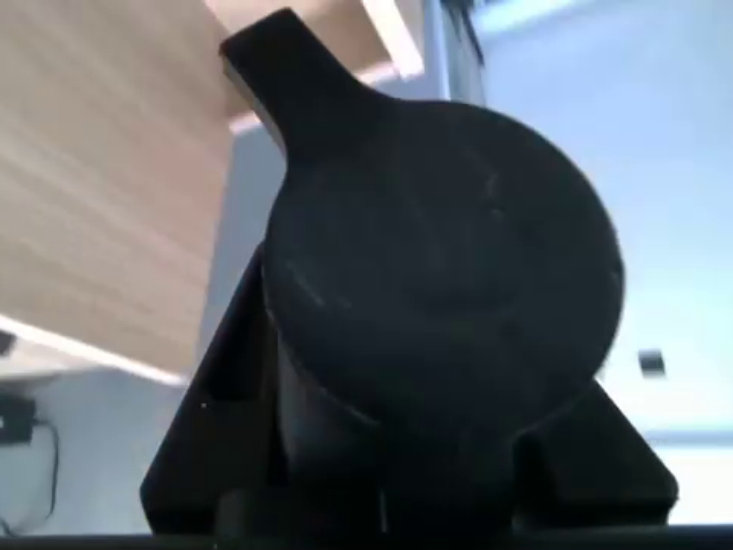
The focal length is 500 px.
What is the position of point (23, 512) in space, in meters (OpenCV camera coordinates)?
(-0.745, 0.518, 1.009)

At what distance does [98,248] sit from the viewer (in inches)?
17.30

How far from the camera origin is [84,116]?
449 mm

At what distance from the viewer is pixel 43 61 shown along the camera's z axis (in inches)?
16.34

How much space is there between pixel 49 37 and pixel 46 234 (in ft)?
0.617

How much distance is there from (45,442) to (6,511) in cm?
15.0

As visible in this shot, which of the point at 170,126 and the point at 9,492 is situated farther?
the point at 9,492

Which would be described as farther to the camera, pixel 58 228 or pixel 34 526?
pixel 34 526

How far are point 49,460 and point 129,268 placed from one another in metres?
0.895

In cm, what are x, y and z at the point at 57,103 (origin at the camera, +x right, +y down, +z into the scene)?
(-28.0, -15.6, 42.3)

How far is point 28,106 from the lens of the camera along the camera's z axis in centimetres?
39.6

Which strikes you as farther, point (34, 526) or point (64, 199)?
point (34, 526)

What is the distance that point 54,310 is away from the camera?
0.385 meters

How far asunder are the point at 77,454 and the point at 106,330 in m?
0.921

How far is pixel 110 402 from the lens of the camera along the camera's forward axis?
1.239 m

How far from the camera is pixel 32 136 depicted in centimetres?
39.4

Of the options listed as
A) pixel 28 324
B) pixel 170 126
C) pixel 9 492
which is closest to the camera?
pixel 28 324

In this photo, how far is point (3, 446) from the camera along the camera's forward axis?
3.247 feet

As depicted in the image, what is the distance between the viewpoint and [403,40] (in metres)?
0.397

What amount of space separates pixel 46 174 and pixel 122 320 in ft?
0.475

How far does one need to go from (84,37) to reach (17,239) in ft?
0.747

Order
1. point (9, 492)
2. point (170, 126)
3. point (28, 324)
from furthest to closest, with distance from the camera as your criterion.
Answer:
point (9, 492) > point (170, 126) > point (28, 324)

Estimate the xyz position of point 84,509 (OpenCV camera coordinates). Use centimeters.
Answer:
(-67.2, 56.1, 112.3)
